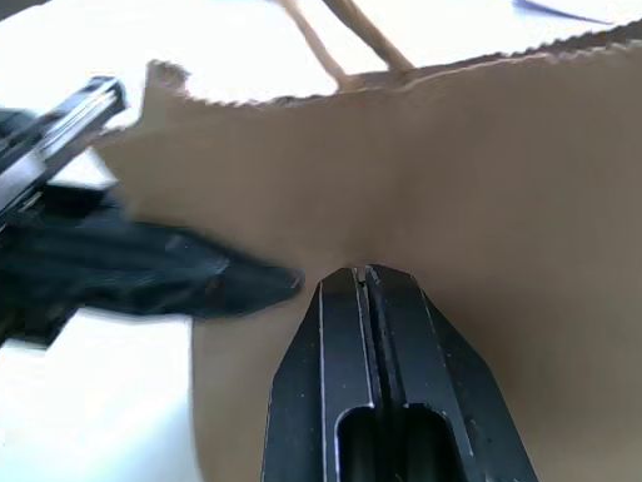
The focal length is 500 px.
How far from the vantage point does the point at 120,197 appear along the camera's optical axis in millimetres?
111

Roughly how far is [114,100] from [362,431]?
13.4cm

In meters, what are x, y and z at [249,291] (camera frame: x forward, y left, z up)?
(0.105, 0.015, -0.011)

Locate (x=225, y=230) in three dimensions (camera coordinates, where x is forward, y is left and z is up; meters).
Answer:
(0.104, 0.020, 0.002)

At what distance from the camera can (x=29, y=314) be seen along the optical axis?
12.3 cm

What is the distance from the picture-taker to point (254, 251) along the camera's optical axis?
106 millimetres

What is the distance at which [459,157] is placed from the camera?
7.9cm

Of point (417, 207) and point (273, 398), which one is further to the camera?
point (417, 207)

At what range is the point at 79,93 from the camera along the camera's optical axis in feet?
0.469

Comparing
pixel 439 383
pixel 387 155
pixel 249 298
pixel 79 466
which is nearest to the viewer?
pixel 439 383

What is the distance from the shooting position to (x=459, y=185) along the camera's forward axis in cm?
8.2

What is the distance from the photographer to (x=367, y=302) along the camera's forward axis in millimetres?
83

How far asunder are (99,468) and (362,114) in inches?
6.91

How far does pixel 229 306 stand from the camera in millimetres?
106

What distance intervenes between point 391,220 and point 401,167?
11mm

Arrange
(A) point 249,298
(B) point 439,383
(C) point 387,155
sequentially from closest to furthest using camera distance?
(B) point 439,383 < (C) point 387,155 < (A) point 249,298

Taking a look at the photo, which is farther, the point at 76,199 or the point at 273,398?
the point at 76,199

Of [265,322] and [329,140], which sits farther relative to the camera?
[265,322]

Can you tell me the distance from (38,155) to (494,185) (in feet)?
0.337

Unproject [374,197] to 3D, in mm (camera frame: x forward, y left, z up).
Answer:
(89, -10, 8)

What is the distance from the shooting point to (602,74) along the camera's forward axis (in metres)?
0.066

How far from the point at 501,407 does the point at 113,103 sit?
0.462 feet
